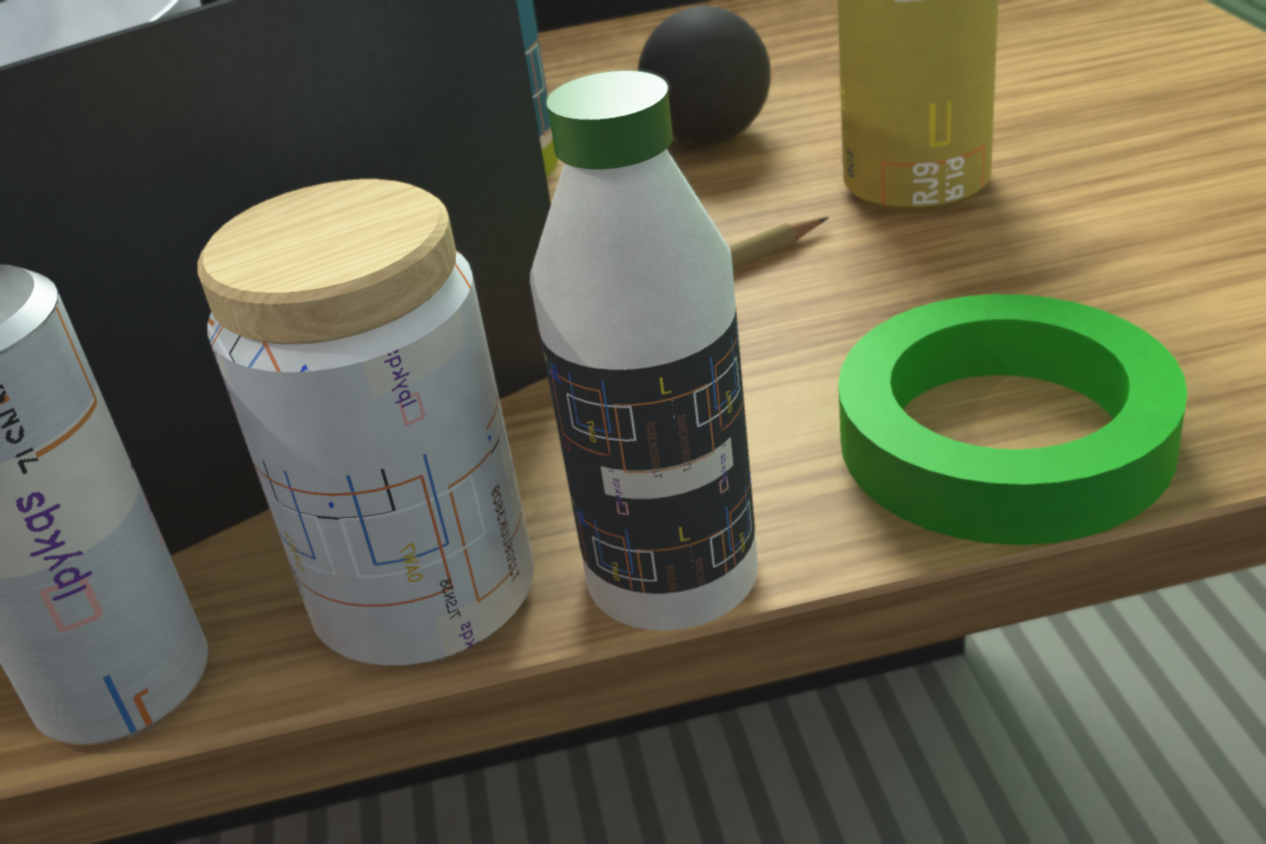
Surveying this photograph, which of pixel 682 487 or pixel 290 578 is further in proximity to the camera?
pixel 290 578

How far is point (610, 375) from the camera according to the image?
0.344 m

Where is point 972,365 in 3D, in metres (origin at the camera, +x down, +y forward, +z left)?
(-0.021, 0.480, -0.123)

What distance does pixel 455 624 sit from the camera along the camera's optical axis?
385mm

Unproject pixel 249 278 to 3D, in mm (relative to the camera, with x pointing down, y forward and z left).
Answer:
(-36, 330, 95)

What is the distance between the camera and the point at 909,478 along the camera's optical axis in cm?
41.3

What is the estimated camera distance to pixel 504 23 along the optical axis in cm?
44.1

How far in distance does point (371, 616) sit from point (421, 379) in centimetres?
7.9

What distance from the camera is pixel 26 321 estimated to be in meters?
0.321

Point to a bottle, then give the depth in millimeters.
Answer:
(643, 363), 341 millimeters

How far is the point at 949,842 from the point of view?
1.299 metres

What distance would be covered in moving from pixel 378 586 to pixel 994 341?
23.7cm

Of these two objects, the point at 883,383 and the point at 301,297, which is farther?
the point at 883,383

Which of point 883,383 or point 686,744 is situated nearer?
point 883,383

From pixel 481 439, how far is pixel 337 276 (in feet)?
0.215

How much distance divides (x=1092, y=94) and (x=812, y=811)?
881mm

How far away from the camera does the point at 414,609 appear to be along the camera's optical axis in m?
0.377

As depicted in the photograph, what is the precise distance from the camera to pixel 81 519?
1.131ft
